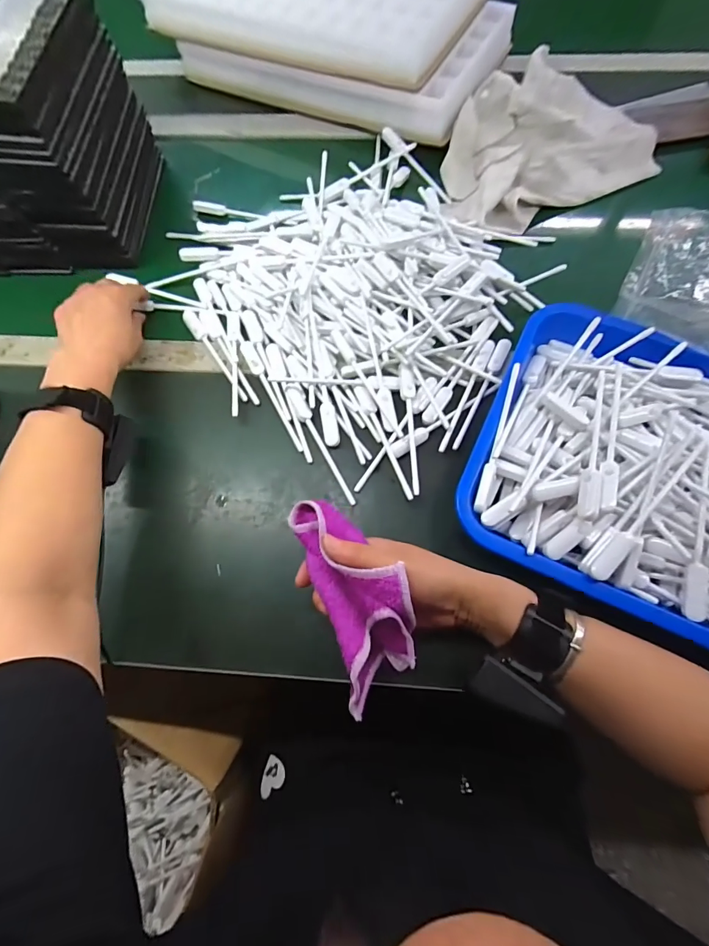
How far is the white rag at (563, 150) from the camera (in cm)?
55.1
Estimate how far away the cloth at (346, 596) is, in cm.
33.0
